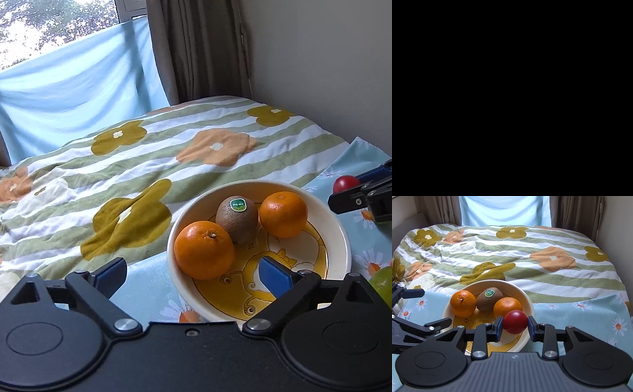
Q: Compared with the daisy cloth seen at x=587, y=313, is the striped flowered blanket seen at x=513, y=254 farther from the camera? Answer yes or no.
A: yes
Q: Between the spot at x=495, y=370 and the bowl seen at x=529, y=302, which is nearer the lens?
A: the spot at x=495, y=370
Q: Compute the norm of the vector from the striped flowered blanket seen at x=513, y=254 to the spot at x=469, y=332.
A: around 27.9 inches
Q: Is the spot at x=491, y=318 more than 4.6 inches from where the picture was taken? Answer yes or no.
A: yes
Q: how far past the spot at x=469, y=332 is the spot at x=442, y=212, depth-wise
A: around 38.2 inches
